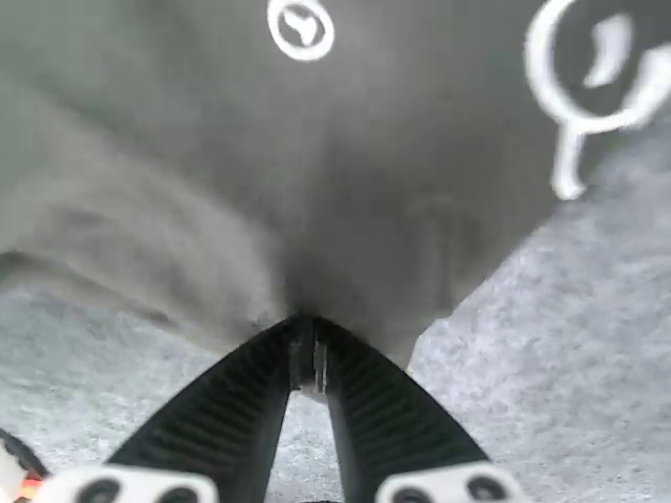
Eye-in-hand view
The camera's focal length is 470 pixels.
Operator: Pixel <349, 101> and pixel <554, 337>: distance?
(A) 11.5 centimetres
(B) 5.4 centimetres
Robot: (A) 11.5 centimetres
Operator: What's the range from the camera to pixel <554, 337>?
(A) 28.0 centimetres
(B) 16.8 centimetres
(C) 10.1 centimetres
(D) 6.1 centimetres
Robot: (B) 16.8 centimetres
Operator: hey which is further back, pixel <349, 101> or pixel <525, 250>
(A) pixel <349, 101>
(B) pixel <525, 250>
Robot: (B) pixel <525, 250>
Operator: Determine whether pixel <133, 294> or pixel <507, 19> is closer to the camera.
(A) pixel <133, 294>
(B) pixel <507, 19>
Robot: (B) pixel <507, 19>
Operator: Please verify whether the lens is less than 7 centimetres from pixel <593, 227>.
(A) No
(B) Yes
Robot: (A) No
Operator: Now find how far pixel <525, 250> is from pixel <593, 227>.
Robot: 2.0 centimetres
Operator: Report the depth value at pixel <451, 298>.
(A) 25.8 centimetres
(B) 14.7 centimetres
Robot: (B) 14.7 centimetres
